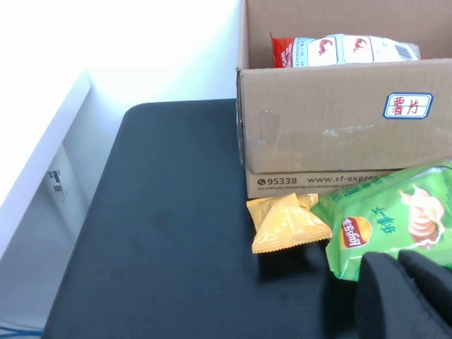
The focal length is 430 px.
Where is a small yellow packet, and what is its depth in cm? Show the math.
Pixel: (287, 224)
Endpoints: (284, 195), (292, 246)
Apparent size = sqrt((292 - 284)^2 + (246 - 195)^2) = 52 px
True size ≈ 5.0 cm
Distance from the camera = focal length * true size / apparent size = 430 * 5.0 / 52 = 41.3 cm
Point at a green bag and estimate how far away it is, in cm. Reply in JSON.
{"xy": [395, 226], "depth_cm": 33.4}
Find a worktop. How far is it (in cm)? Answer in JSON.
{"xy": [169, 233], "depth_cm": 41.7}
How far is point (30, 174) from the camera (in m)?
0.44
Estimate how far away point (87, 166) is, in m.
0.70
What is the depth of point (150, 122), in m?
0.58
